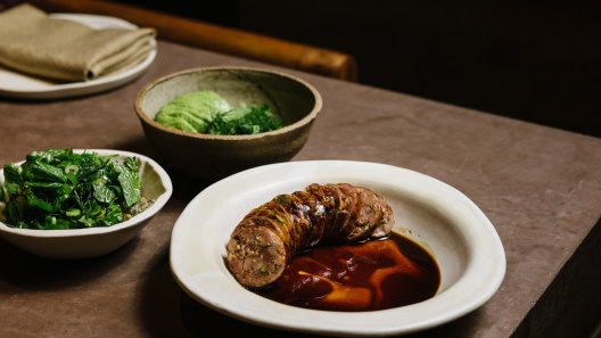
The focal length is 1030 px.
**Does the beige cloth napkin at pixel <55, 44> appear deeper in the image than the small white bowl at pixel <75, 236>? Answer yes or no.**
Yes

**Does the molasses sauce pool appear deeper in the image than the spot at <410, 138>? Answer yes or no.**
No

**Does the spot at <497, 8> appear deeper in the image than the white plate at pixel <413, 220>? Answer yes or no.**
Yes

